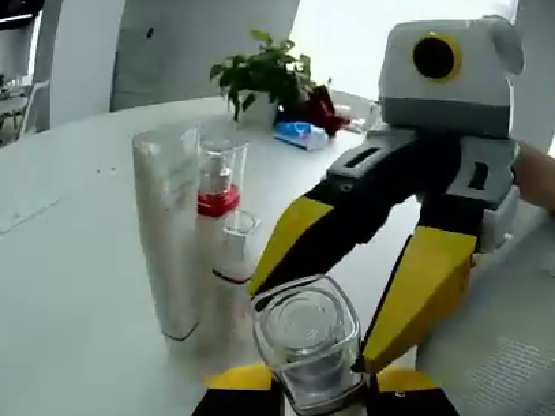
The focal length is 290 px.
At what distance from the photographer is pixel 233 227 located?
0.636ft

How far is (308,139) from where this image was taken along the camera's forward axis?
2.650 ft

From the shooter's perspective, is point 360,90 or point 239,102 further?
point 360,90

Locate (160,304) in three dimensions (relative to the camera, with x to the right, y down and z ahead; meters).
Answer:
(-0.083, 0.064, 0.181)

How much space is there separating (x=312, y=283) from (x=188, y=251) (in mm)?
114

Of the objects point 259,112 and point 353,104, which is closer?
point 259,112

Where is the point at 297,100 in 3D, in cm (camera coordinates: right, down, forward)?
(5.9, -36.2, 92.6)

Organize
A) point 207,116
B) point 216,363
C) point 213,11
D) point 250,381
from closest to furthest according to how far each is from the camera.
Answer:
point 250,381 → point 216,363 → point 207,116 → point 213,11

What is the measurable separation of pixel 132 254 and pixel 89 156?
1.381 feet

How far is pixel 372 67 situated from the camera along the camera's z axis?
6.786 ft

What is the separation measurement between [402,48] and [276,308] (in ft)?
0.464

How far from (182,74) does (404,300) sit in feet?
10.127

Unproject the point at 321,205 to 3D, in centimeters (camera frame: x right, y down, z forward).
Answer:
(1.7, -0.1, 11.4)

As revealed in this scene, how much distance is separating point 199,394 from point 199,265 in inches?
4.14

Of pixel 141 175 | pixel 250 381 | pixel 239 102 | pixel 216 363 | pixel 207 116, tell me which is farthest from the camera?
pixel 207 116

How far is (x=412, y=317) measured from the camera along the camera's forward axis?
6.4cm

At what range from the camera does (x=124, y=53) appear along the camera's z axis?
269.5cm

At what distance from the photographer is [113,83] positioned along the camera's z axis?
287.3 cm

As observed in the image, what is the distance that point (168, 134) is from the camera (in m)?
0.142

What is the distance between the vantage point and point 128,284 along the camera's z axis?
0.280 metres

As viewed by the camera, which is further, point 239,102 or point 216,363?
point 239,102

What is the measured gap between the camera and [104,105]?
2405mm

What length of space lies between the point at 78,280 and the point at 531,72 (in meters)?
2.731
